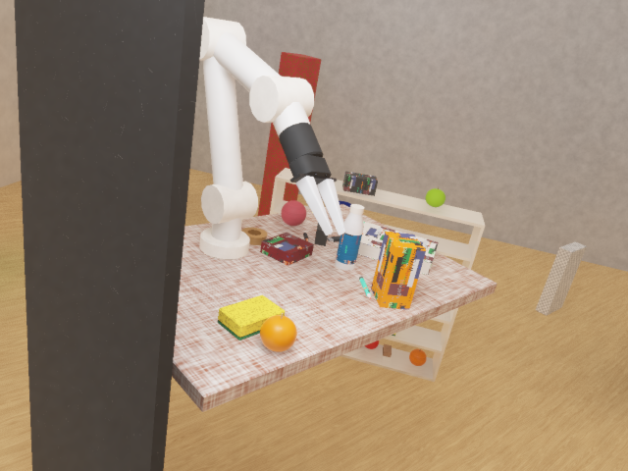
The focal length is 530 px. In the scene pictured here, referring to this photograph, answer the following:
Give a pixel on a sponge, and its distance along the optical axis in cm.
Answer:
(247, 316), 88.8 cm

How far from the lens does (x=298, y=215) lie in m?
1.343

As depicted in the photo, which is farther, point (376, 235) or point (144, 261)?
point (376, 235)

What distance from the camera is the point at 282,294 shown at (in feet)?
3.401

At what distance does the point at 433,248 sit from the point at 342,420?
1.021m

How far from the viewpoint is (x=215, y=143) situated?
1.087 metres

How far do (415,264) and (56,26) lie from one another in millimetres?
721

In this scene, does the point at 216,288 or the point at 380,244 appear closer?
the point at 216,288

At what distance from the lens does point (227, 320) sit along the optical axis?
0.884 meters

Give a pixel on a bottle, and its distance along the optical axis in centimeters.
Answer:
(350, 238), 116.1 centimeters

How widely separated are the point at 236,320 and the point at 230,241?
0.982 ft

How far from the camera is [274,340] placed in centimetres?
83.2

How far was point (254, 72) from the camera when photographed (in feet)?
3.244

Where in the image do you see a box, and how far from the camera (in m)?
(397, 270), 1.029 m

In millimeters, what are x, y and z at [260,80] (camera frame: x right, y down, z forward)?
(-97, -281, 958)

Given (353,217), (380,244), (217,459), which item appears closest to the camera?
(353,217)

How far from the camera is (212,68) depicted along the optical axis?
1.059m

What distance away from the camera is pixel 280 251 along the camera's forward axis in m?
1.163

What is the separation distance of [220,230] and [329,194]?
291 mm

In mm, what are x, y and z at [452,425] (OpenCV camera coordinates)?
(563, 770, 2136)
